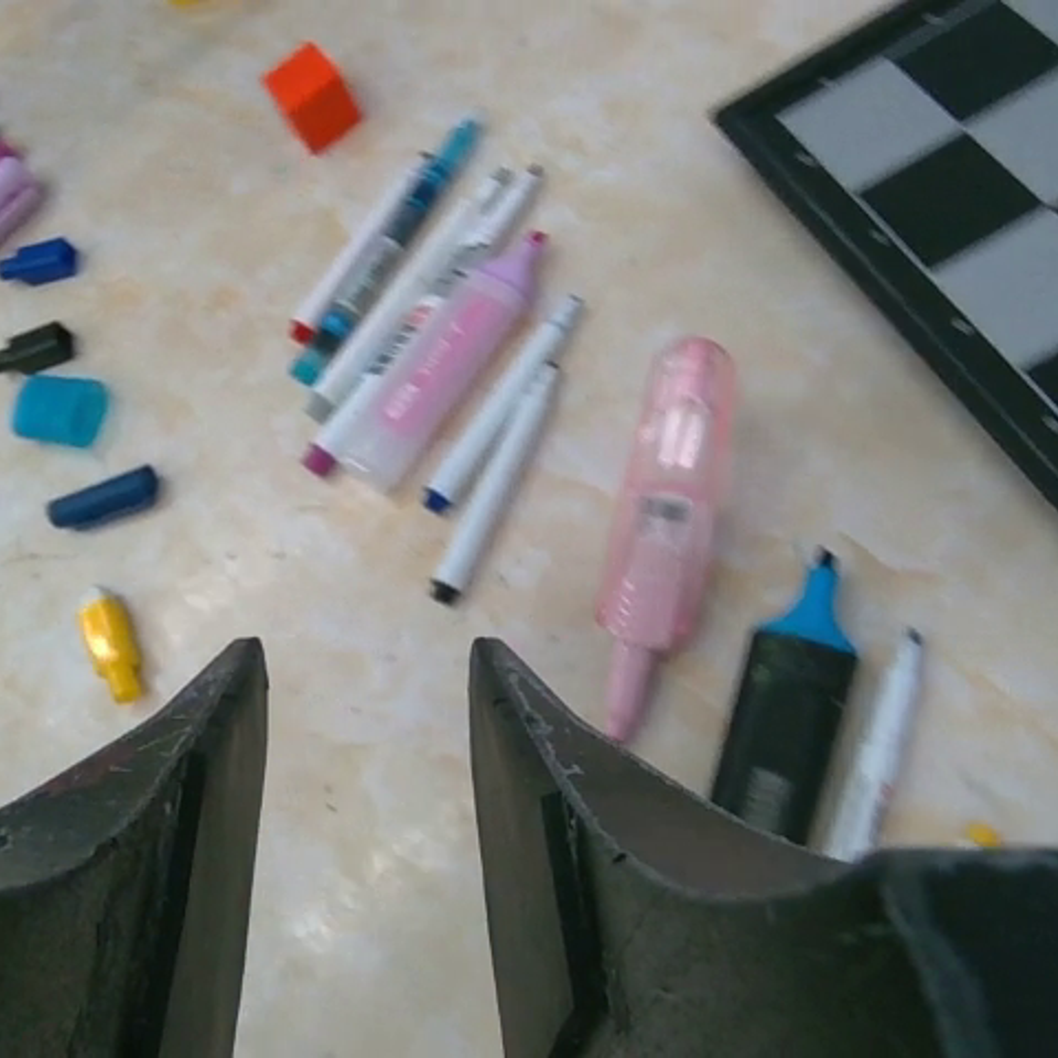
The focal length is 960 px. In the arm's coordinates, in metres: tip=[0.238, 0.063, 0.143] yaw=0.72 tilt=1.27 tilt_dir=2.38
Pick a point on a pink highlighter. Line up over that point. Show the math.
Pink highlighter: pixel (649, 607)
Going straight down, the gripper lands at: (510, 782)
Error right in the image ≈ 0.042 m
Error up in the image ≈ 0.044 m
Image right, in the arm's axes = (cos(yaw), sin(yaw)) = (cos(0.72), sin(0.72)) = (0.752, 0.659)
Image up, in the arm's axes = (-sin(yaw), cos(yaw)) = (-0.659, 0.752)
Move = error right × image right + error up × image up = 0.042 × (0.752, 0.659) + 0.044 × (-0.659, 0.752) = (0.003, 0.061) m
Target = tip + move = (0.238, 0.063) + (0.003, 0.061) = (0.241, 0.124) m
Distance to move = √(0.003² + 0.061²) = 0.061 m
Lined up to begin with (within 0.02 m)? 0.061 ≥ 0.02, so no
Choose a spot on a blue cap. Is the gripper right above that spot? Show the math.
Blue cap: pixel (58, 417)
Going straight down, the gripper lands at: (510, 782)
Error right in the image ≈ -0.159 m
Error up in the image ≈ 0.136 m
Image right, in the arm's axes = (cos(yaw), sin(yaw)) = (cos(0.72), sin(0.72)) = (0.752, 0.659)
Image up, in the arm's axes = (-sin(yaw), cos(yaw)) = (-0.659, 0.752)
Move = error right × image right + error up × image up = -0.159 × (0.752, 0.659) + 0.136 × (-0.659, 0.752) = (-0.209, -0.003) m
Target = tip + move = (0.238, 0.063) + (-0.209, -0.003) = (0.029, 0.060) m
Distance to move = √((-0.209)² + (-0.003)²) = 0.209 m
Lined up (within 0.02 m)? 0.209 ≥ 0.02, so no
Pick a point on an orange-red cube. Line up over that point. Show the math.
Orange-red cube: pixel (305, 82)
Going straight down, the gripper lands at: (510, 782)
Error right in the image ≈ -0.060 m
Error up in the image ≈ 0.253 m
Image right, in the arm's axes = (cos(yaw), sin(yaw)) = (cos(0.72), sin(0.72)) = (0.752, 0.659)
Image up, in the arm's axes = (-sin(yaw), cos(yaw)) = (-0.659, 0.752)
Move = error right × image right + error up × image up = -0.060 × (0.752, 0.659) + 0.253 × (-0.659, 0.752) = (-0.212, 0.151) m
Target = tip + move = (0.238, 0.063) + (-0.212, 0.151) = (0.026, 0.214) m
Distance to move = √((-0.212)² + 0.151²) = 0.260 m
Lined up to begin with (within 0.02 m)? 0.260 ≥ 0.02, so no
